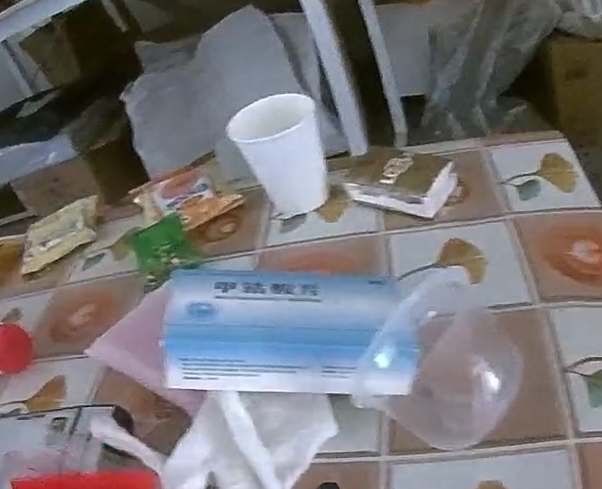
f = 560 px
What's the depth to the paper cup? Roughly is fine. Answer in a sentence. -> In camera coordinates, the paper cup has a depth of 0.44 m.
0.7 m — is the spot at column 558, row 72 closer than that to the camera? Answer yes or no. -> No.
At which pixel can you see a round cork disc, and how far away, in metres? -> This image doesn't seem to have a round cork disc in it.
